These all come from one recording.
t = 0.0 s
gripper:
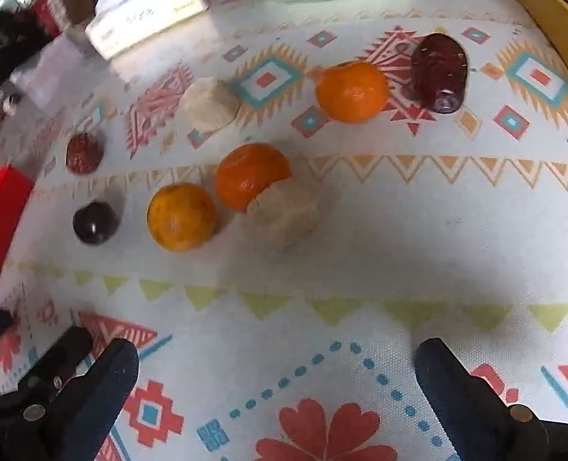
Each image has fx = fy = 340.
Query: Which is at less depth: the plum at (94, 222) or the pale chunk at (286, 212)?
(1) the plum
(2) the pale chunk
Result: 2
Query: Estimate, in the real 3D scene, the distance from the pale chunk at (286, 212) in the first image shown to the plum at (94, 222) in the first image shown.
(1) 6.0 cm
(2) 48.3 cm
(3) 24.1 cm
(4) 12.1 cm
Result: 4
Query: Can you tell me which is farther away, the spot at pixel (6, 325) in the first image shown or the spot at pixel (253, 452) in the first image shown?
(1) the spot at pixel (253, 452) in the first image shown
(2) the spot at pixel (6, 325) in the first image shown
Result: 2
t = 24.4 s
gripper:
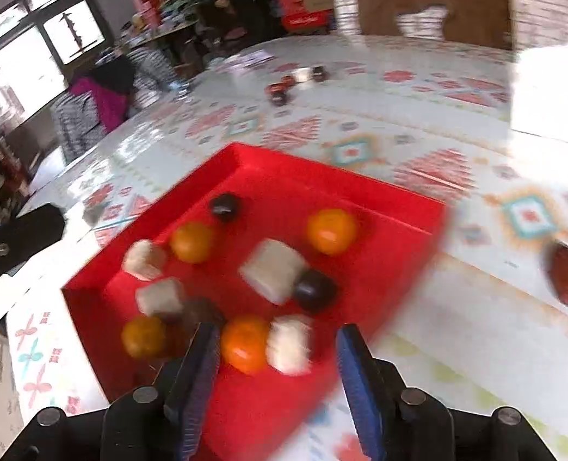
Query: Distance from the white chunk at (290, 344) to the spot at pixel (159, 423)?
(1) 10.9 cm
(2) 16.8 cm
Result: 1
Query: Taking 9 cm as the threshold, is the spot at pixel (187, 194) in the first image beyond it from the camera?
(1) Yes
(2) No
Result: 1
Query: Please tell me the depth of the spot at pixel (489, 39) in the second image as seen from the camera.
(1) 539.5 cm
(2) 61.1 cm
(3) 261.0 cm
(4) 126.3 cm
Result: 2
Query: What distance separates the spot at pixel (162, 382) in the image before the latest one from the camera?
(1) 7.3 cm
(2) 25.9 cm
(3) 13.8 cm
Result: 3
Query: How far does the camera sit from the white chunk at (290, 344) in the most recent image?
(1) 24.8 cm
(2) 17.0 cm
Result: 2
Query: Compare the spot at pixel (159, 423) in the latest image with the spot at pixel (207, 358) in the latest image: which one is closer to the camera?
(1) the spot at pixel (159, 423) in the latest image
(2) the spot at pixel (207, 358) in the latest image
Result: 1
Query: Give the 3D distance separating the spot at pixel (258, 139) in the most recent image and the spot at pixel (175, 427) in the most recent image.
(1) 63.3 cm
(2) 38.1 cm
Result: 2
